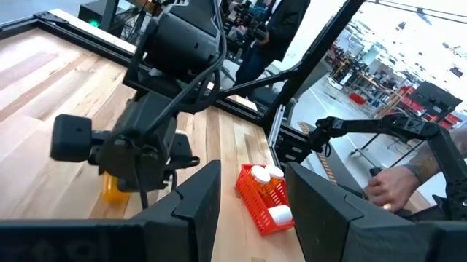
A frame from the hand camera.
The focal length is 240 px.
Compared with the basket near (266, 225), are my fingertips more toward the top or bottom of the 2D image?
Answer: top
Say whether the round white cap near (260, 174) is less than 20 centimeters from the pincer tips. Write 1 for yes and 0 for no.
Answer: 0
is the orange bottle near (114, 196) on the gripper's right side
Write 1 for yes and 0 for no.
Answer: 0
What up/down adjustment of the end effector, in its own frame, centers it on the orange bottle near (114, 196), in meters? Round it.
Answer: 0.16 meters down
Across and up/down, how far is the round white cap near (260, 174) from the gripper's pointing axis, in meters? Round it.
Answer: 0.04 meters to the right, then 0.20 meters down
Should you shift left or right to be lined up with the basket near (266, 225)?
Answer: right
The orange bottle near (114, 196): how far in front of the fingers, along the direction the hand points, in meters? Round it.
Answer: about 0.21 meters
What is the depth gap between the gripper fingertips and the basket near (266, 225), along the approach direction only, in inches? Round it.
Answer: about 11 inches
